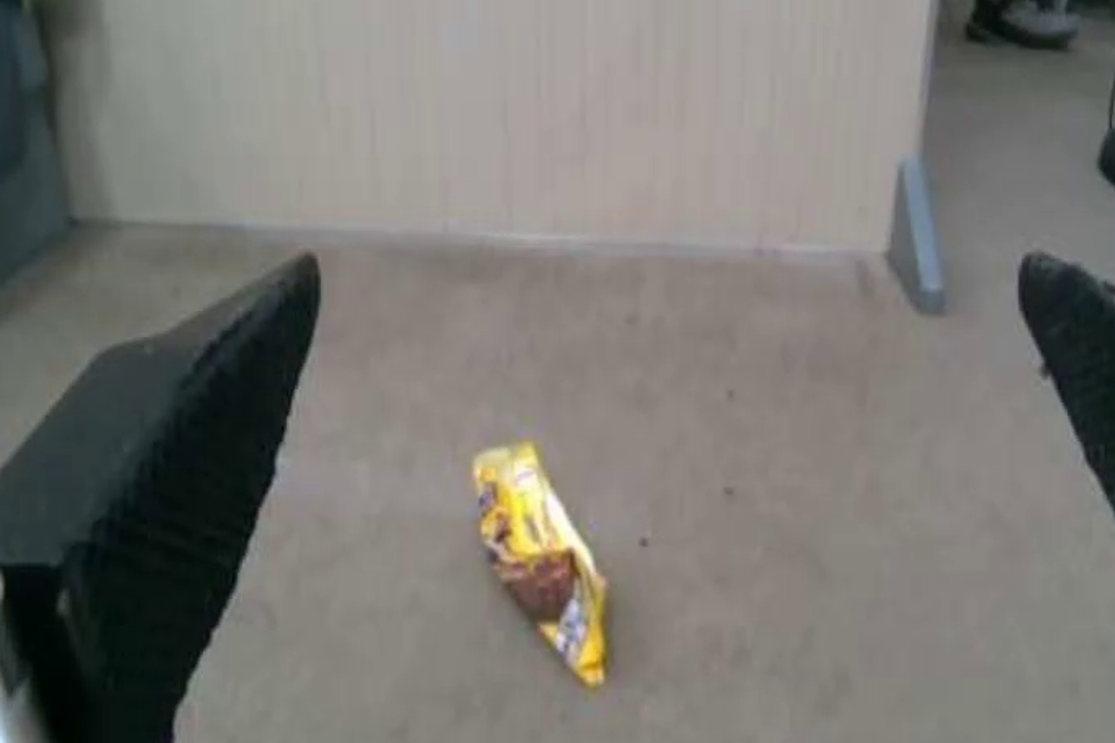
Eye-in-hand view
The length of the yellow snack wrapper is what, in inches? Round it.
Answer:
about 7 in
